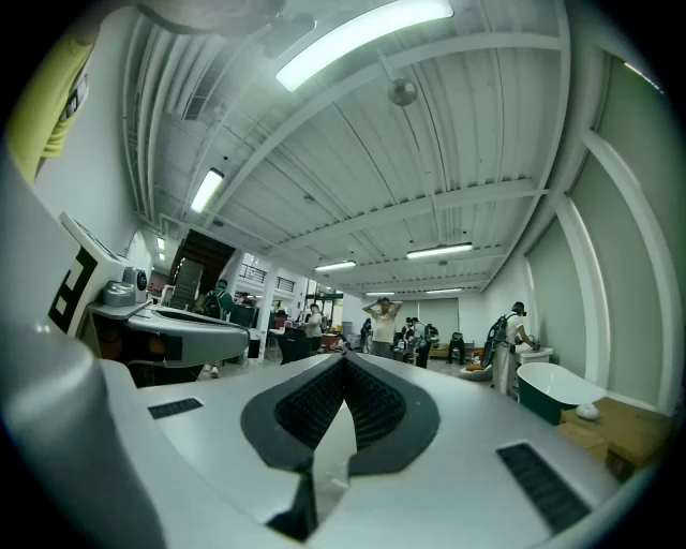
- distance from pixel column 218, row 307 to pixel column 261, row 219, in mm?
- 1870 mm
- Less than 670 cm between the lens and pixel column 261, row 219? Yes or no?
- yes
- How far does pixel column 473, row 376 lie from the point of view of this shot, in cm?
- 261.0 cm
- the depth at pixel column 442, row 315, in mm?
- 4996 mm
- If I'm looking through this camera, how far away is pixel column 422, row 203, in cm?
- 201.4 cm
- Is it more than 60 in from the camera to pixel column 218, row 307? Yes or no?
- yes
